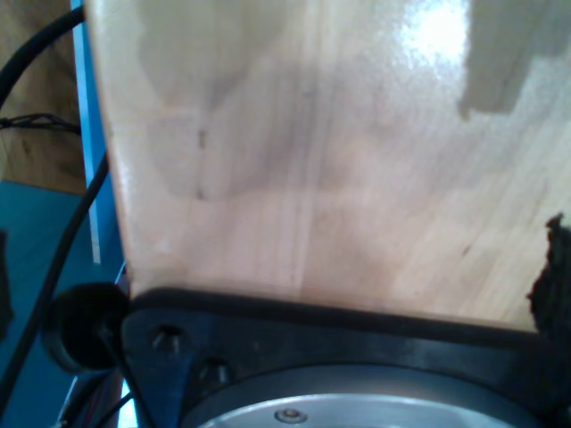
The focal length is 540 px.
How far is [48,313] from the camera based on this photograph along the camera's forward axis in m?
0.151

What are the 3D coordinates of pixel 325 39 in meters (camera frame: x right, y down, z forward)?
(0.007, -0.031, 0.094)

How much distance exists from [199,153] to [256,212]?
0.74 inches

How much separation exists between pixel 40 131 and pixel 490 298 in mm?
1274

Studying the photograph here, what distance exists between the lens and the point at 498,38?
9.2cm

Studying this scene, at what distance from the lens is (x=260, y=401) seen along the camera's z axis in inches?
5.47

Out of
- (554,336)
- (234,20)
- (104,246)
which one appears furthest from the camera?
(104,246)

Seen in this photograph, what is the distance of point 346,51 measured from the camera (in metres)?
0.095

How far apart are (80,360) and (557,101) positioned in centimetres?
13.0

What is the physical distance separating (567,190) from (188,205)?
0.079 m

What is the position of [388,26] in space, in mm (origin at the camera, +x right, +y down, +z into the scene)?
(18, -32, 92)

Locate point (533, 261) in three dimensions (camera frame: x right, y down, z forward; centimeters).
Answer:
(5.7, 1.0, 12.4)

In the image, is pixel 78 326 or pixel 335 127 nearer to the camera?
pixel 335 127

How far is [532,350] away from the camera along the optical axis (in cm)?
13.7

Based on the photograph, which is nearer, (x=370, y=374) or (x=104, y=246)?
(x=370, y=374)

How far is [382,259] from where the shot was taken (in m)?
0.127

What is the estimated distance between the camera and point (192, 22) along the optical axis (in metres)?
0.094

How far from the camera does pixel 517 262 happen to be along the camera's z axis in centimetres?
12.5

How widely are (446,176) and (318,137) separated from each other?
0.090ft

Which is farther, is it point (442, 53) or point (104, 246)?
point (104, 246)

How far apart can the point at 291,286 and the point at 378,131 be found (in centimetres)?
4.9

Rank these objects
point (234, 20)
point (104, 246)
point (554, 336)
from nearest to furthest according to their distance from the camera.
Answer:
point (234, 20) → point (554, 336) → point (104, 246)

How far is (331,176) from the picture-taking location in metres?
0.113
